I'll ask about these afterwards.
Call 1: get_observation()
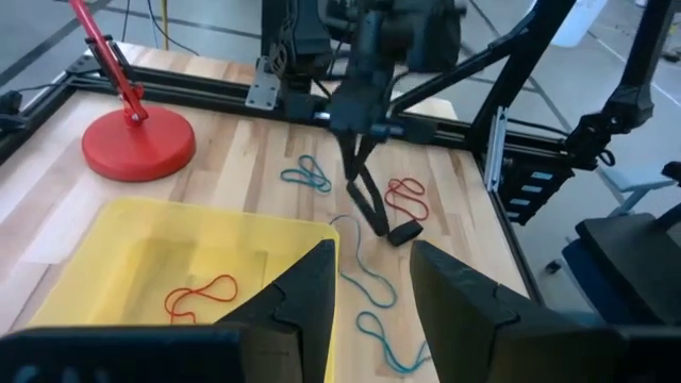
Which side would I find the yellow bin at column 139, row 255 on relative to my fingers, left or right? left
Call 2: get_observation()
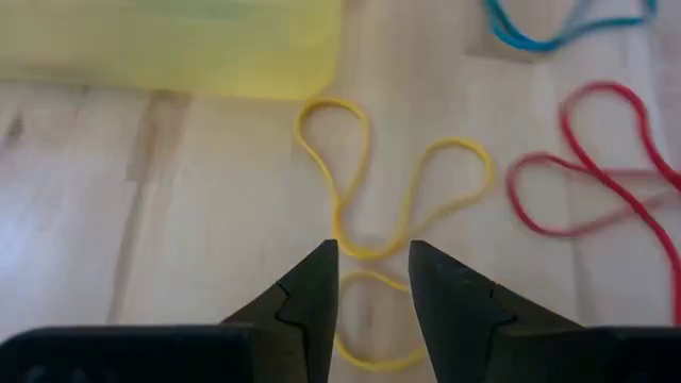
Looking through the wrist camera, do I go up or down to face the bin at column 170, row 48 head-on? up
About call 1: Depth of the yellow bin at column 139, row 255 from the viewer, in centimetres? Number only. 40.2
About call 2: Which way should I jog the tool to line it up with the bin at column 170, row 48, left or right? left
